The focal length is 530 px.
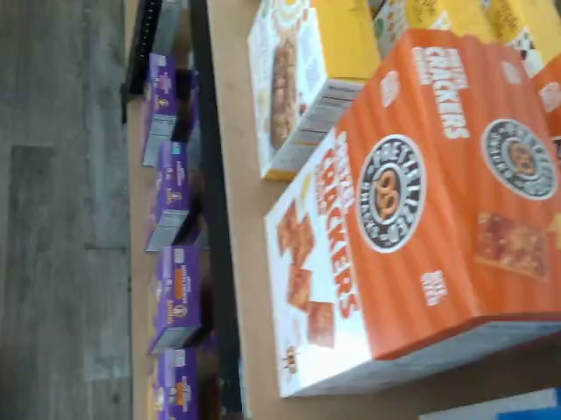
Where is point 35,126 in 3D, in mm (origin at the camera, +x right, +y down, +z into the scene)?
(-558, -206, 1178)

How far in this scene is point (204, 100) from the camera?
19.96 inches

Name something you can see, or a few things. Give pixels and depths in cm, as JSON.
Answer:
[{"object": "orange box", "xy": [420, 201], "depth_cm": 22.9}]

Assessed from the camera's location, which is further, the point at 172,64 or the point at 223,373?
the point at 172,64

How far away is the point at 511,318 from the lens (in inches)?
7.93

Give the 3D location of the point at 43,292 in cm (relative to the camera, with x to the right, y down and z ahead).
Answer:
(-47.4, 14.2, 103.2)

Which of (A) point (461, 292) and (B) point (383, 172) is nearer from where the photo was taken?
(A) point (461, 292)

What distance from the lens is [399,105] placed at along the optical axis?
9.87 inches

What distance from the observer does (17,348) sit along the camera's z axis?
3.197 feet

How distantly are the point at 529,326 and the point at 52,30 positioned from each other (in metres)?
1.378

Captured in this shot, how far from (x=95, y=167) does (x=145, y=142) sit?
186 millimetres

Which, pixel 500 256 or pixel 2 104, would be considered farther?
pixel 2 104

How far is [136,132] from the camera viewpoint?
119.3 cm

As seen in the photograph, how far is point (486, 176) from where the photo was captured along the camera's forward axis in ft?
0.732

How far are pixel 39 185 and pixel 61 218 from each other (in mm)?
88

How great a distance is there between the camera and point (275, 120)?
414mm

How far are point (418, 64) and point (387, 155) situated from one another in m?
0.043

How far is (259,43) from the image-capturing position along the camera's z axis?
1.535 feet
